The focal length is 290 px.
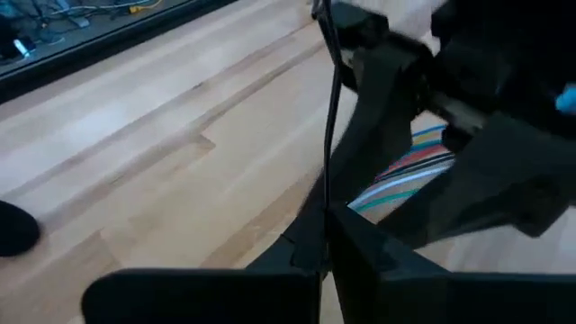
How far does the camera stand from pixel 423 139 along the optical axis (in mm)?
227

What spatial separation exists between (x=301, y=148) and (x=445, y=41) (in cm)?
12.8

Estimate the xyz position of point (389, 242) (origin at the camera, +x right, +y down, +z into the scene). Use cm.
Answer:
(2.4, 1.9, 7.1)

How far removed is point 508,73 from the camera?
106mm

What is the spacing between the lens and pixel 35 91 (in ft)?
1.004

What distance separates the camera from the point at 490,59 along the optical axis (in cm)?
10.9

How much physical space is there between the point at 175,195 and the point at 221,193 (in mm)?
34

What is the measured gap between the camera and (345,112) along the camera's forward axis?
25.5 cm

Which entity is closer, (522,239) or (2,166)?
(522,239)

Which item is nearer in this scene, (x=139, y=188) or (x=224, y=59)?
(x=139, y=188)

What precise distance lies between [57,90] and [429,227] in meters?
0.372

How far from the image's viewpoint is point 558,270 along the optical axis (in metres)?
0.158

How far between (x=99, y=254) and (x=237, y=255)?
90 millimetres

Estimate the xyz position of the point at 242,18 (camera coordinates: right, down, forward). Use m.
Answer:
(-0.065, -0.200, 0.396)

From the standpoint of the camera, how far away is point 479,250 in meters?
0.169

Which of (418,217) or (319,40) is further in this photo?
(319,40)

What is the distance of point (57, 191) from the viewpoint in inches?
8.61
